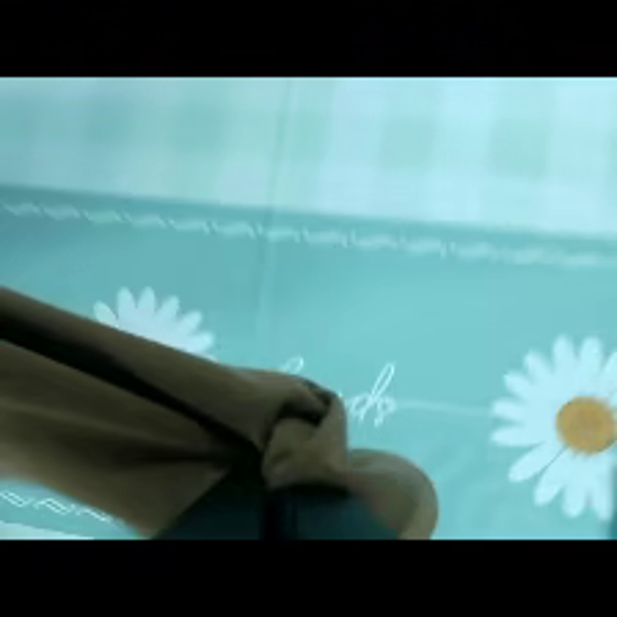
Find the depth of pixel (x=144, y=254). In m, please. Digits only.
0.491
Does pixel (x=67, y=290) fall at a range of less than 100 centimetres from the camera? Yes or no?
Yes
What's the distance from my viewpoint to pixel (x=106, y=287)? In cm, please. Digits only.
49.3
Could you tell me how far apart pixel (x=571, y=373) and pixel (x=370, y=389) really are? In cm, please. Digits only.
13.6
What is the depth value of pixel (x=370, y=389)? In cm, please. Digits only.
45.3
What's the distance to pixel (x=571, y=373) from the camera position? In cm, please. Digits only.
43.2
